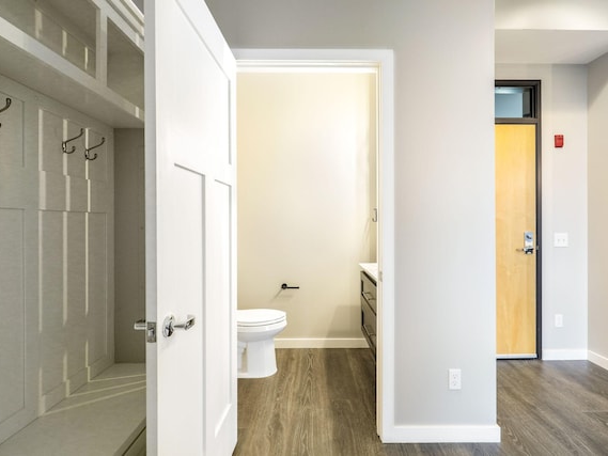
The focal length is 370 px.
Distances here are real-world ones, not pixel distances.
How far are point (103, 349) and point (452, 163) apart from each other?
6.74 feet

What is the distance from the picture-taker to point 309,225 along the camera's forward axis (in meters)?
3.56

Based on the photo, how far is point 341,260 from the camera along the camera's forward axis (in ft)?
11.7

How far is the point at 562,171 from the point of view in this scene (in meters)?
3.11

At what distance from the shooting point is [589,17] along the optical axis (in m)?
2.54

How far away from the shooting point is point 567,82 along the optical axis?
10.2 ft

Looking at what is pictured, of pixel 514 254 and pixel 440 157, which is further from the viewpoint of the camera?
pixel 514 254

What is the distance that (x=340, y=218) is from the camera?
3556 mm

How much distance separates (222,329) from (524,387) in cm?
226

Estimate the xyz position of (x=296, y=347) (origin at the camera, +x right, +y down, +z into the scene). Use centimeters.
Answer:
(-7, 114, 354)

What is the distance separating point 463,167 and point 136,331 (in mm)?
1956

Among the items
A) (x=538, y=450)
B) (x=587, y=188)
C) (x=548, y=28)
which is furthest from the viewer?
(x=587, y=188)

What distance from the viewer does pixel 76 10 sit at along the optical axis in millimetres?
1503

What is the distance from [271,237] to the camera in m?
3.57

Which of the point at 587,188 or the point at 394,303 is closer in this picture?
the point at 394,303

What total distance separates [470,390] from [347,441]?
725 mm

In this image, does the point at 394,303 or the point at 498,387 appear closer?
the point at 394,303

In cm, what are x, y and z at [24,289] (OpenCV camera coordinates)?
(-102, 23, 141)

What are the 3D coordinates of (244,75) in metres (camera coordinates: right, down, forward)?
(-0.56, -1.43, 3.52)

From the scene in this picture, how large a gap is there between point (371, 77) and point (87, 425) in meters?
3.34

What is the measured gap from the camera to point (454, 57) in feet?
6.53

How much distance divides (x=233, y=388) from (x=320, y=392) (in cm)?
90

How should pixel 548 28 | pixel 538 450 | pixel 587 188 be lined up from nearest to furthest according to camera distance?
pixel 538 450 < pixel 548 28 < pixel 587 188
